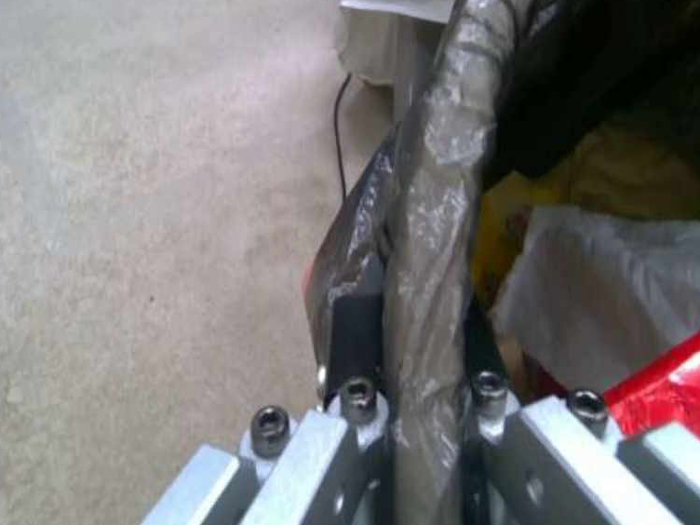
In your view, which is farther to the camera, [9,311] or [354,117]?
[354,117]

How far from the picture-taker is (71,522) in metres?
0.416

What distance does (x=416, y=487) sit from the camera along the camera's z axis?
0.313 feet

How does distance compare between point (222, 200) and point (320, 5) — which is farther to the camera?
point (320, 5)

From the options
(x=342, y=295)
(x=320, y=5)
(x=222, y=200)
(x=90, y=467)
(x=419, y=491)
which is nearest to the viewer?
(x=419, y=491)

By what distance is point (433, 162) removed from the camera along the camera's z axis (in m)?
0.117

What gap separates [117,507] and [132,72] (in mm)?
700

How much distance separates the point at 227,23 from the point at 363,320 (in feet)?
3.523

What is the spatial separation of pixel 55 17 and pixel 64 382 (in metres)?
0.844

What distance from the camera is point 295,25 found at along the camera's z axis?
107.1 cm

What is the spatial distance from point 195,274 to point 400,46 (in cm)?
44.6

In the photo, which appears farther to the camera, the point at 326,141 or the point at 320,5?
the point at 320,5

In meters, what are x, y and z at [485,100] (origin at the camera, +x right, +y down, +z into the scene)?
(0.036, -0.033, 0.122)

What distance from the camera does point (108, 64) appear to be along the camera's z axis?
0.922 metres

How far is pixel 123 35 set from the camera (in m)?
1.006

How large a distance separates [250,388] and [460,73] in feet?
1.428

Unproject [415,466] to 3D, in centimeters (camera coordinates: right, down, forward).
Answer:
(1.4, 3.3, 9.7)

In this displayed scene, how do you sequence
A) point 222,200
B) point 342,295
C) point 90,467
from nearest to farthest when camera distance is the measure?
point 342,295
point 90,467
point 222,200

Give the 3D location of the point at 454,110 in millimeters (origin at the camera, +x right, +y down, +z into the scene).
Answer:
(28, -30, 120)

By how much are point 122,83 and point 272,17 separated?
376mm

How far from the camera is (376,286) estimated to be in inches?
5.04

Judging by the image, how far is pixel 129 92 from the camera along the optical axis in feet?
2.824

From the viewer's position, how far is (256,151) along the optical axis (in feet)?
2.518
